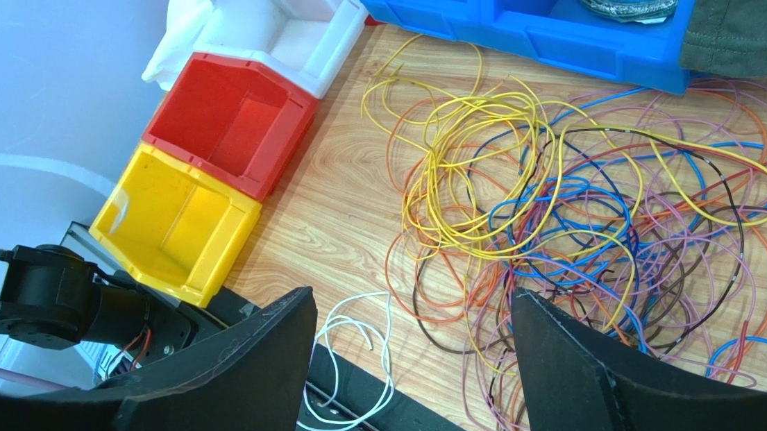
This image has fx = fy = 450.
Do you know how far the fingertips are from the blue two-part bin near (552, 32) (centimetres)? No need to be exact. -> 25
